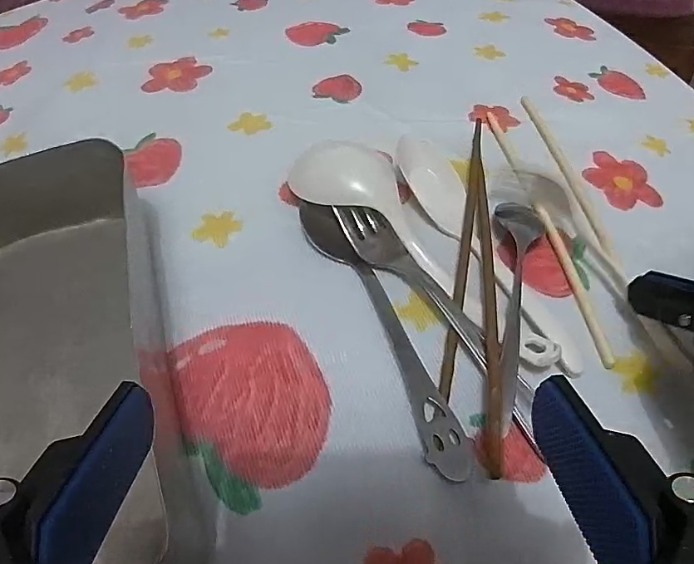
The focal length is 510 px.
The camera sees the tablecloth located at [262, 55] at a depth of 376 mm.
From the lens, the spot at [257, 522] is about 175 mm away.
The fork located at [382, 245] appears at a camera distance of 248 mm.
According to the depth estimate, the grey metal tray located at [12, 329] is 215 mm from the camera.
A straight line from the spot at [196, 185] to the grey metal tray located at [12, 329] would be 132 mm long.
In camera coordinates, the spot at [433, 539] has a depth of 172 mm.
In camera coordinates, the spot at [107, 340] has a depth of 216 mm.
